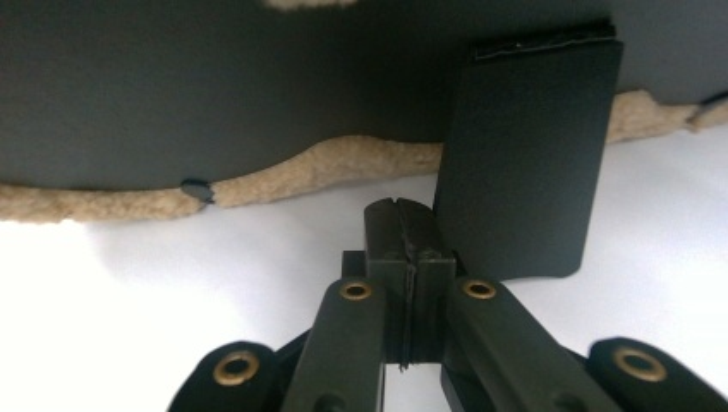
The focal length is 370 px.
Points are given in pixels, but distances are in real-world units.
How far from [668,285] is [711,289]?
0.012m

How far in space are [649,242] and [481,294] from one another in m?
0.097

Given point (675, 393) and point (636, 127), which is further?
point (636, 127)

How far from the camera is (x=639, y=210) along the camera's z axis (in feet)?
0.444

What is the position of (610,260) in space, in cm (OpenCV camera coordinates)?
(8.5, 1.9, 12.8)

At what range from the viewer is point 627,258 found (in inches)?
5.02

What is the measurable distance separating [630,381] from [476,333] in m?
0.021

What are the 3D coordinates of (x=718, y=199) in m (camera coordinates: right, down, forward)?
(0.129, -0.002, 0.135)

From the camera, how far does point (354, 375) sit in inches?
2.05

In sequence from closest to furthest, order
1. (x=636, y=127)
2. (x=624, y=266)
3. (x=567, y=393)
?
1. (x=567, y=393)
2. (x=624, y=266)
3. (x=636, y=127)

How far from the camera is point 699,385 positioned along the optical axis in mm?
51

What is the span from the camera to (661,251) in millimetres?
127

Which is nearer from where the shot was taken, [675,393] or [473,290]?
[675,393]

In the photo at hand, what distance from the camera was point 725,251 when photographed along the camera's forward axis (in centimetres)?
12.6

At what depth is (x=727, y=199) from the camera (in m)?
0.135

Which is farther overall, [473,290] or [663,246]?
[663,246]

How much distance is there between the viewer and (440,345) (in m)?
0.081

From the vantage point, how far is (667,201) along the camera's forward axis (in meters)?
0.136

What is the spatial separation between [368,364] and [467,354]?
0.065 ft

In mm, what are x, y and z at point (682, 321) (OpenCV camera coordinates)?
(100, 36, 116)

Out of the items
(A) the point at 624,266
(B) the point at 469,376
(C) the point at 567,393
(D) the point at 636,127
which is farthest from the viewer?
(D) the point at 636,127

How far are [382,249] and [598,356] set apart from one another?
4.2cm
